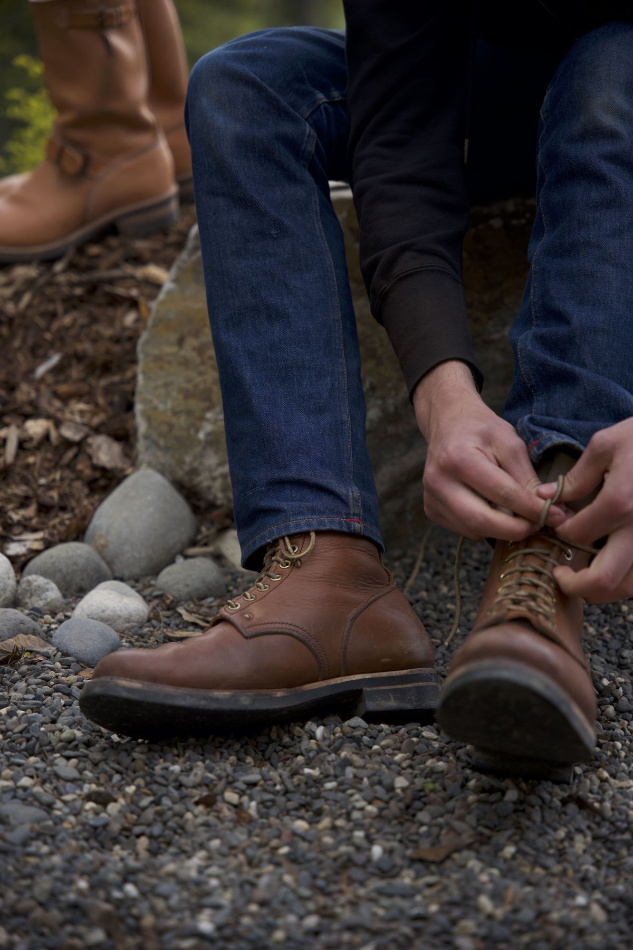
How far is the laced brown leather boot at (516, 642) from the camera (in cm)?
101.0
